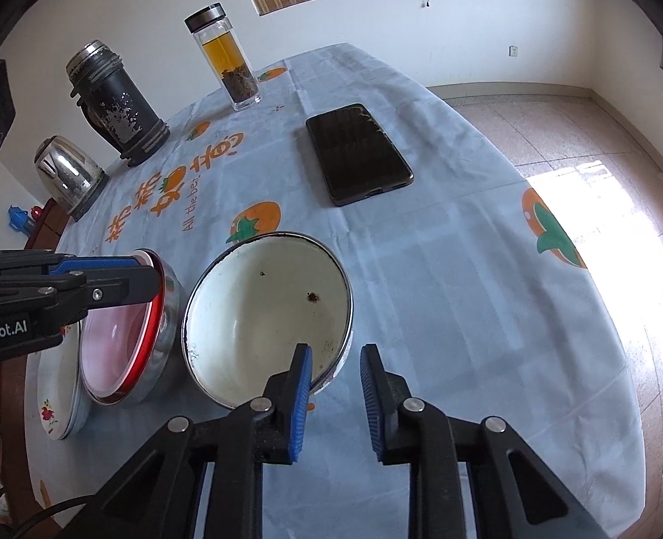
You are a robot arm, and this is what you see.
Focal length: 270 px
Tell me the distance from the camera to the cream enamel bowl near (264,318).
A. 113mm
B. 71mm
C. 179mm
C
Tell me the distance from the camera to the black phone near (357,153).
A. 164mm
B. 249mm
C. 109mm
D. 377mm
B
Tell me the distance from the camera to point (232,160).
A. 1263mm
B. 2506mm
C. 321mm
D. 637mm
C
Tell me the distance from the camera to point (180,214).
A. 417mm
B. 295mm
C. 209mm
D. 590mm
B
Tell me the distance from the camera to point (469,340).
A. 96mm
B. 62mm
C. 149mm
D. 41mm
C
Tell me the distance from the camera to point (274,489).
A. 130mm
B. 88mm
A
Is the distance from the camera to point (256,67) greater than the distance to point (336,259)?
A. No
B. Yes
B
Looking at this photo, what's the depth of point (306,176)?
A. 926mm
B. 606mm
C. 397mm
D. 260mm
D
